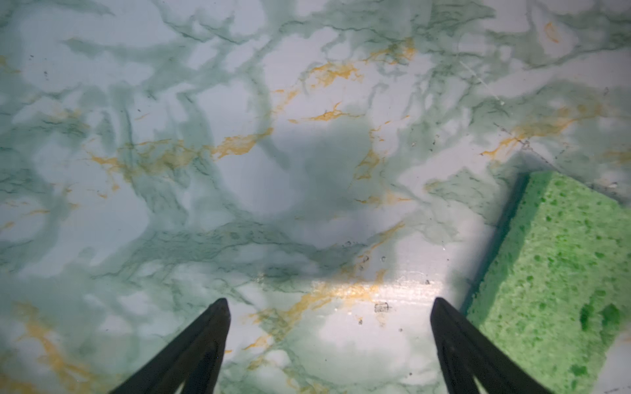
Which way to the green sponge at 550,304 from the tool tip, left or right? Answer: right
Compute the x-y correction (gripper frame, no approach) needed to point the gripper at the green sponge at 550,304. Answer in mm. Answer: 120mm right, 21mm down
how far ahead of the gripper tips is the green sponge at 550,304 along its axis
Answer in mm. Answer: approximately 16mm
